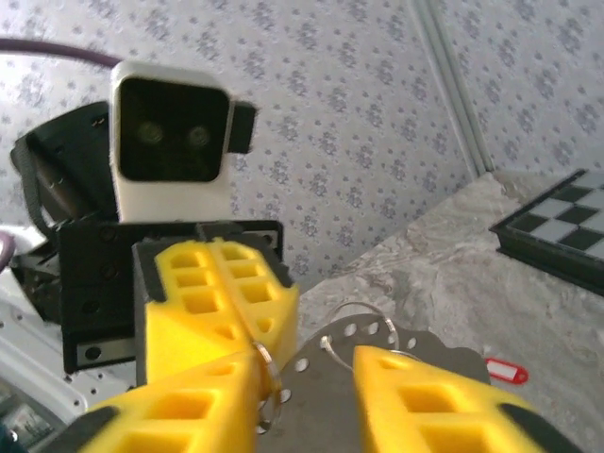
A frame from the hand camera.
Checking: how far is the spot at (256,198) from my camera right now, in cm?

73.3 cm

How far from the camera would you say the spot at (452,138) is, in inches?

32.6 in

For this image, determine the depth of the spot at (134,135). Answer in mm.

140 mm

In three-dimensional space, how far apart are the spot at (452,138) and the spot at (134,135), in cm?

81.2 cm

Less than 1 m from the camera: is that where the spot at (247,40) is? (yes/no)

yes

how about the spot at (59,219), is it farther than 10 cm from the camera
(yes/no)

yes

